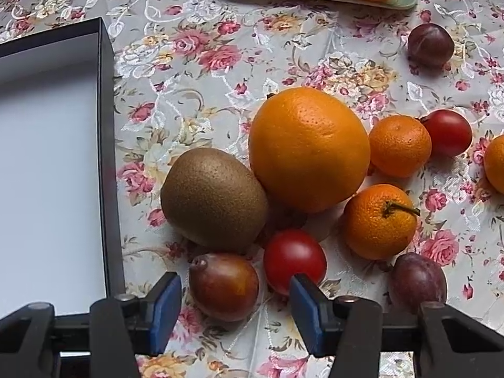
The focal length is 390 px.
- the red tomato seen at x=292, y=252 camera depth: 0.200 meters.
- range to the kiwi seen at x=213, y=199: 0.191 meters.
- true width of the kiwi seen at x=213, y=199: 0.056 meters.
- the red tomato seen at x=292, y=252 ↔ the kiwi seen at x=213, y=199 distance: 0.049 meters.
